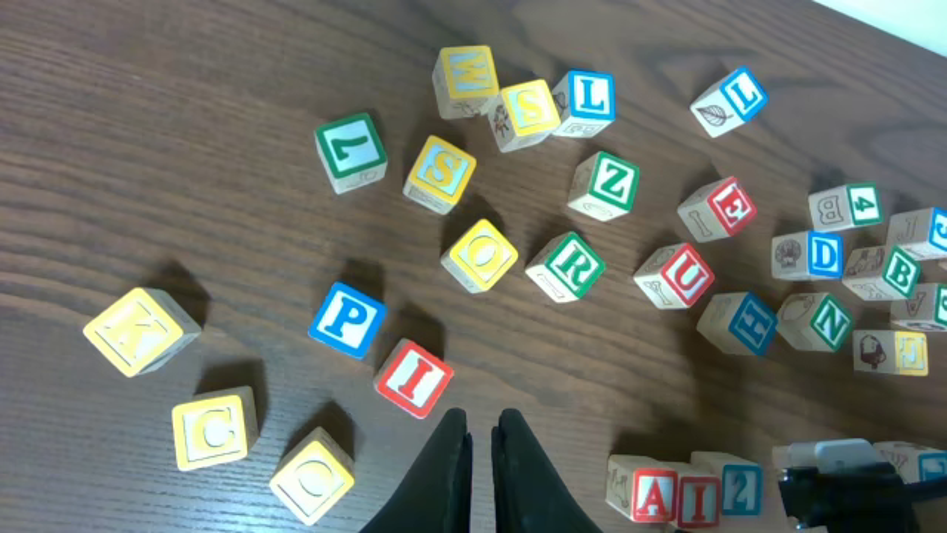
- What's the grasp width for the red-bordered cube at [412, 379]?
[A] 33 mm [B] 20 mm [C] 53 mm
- A
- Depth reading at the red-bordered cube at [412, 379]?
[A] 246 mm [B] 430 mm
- A
